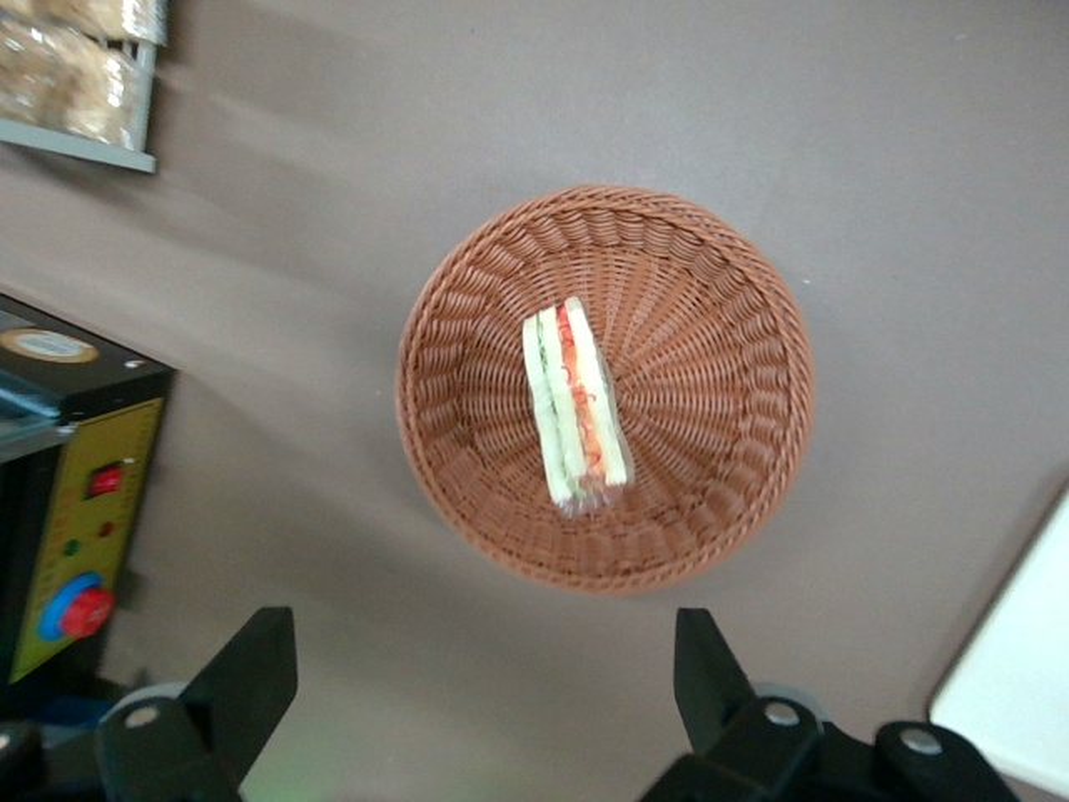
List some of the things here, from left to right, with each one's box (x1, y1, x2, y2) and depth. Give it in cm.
1. black yellow control box: [0, 296, 174, 688]; 44.8 cm
2. plastic wrapped bread: [0, 18, 147, 149]; 45.1 cm
3. grey rack: [0, 42, 157, 174]; 47.9 cm
4. brown wicker basket: [398, 185, 812, 593]; 47.7 cm
5. wrapped sandwich: [523, 297, 633, 516]; 40.0 cm
6. white tray: [930, 491, 1069, 797]; 52.5 cm

